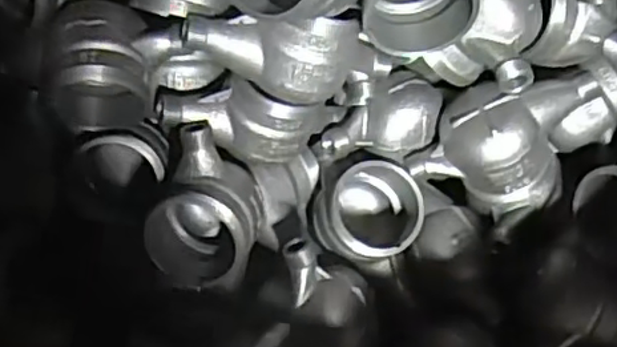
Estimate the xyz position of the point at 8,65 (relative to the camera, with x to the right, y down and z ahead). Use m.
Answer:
(-0.248, -0.089, 0.617)

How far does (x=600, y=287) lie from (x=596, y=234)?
48mm

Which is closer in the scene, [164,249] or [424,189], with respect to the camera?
[164,249]

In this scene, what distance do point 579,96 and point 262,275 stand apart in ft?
1.013

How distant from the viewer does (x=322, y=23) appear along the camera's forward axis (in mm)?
559

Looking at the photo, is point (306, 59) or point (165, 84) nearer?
point (306, 59)

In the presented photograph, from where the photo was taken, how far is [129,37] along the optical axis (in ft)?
1.979

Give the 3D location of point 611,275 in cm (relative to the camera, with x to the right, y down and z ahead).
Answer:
(24.9, 8.4, 62.1)

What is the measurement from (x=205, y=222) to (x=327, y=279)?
0.436 feet

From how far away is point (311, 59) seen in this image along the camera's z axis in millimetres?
562

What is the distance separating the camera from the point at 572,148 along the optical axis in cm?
67.4

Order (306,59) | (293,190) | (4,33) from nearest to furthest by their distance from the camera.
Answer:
(306,59) → (4,33) → (293,190)

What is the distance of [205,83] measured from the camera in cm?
66.7

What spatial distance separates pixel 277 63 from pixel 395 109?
13.6 cm

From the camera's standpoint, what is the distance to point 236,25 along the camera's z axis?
1.872 ft

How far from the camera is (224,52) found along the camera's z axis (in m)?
0.573

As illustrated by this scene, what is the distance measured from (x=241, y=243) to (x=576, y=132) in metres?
0.307

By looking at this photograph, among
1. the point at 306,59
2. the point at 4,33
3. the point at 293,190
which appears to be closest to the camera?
the point at 306,59

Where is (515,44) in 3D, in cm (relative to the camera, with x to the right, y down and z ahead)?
(15.9, -9.9, 57.8)

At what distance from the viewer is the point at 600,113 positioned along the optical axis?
645 mm

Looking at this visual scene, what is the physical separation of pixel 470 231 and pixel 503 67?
0.173 metres

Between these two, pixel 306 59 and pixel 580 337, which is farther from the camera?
pixel 580 337

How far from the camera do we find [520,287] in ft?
2.158
